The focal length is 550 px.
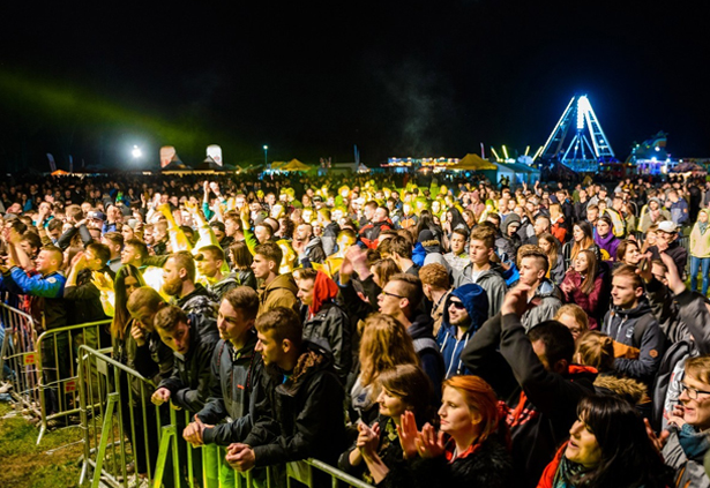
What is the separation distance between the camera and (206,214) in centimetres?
1538

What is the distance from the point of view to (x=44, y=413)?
227 inches

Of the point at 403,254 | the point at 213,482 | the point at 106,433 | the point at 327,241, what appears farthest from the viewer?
the point at 327,241

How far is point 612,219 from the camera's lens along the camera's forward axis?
9658 millimetres

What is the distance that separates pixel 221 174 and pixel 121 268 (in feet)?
132

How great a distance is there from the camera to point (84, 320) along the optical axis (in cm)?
596

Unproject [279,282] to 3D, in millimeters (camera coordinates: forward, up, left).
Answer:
(5131, -355, 703)

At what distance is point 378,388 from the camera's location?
2.88 meters

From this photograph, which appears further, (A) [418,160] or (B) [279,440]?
(A) [418,160]

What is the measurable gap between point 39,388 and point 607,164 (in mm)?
58178

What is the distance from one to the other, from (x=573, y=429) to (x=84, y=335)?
522cm

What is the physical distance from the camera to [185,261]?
16.0 feet

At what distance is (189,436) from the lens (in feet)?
10.8

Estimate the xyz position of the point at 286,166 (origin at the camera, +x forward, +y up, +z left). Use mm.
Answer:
(36858, 5232, 4609)

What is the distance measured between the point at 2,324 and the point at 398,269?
501 cm

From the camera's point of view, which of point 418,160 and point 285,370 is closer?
point 285,370

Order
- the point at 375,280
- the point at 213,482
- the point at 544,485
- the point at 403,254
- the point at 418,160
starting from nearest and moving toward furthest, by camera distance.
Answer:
the point at 544,485 → the point at 213,482 → the point at 375,280 → the point at 403,254 → the point at 418,160

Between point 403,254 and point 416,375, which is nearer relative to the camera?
point 416,375

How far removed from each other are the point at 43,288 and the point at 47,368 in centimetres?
86

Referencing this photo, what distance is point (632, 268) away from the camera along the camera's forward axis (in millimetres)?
4248

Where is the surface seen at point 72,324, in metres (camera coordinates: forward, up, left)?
(5.96, -0.88, 3.07)

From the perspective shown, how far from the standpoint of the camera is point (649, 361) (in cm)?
381

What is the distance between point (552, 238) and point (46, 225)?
10195 mm
